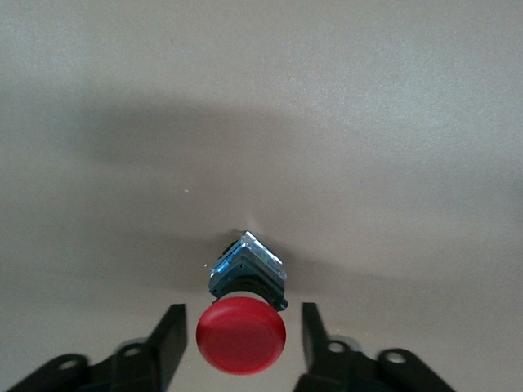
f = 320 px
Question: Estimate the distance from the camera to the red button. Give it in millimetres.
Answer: 127 millimetres.

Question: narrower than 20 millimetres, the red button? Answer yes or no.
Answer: No.

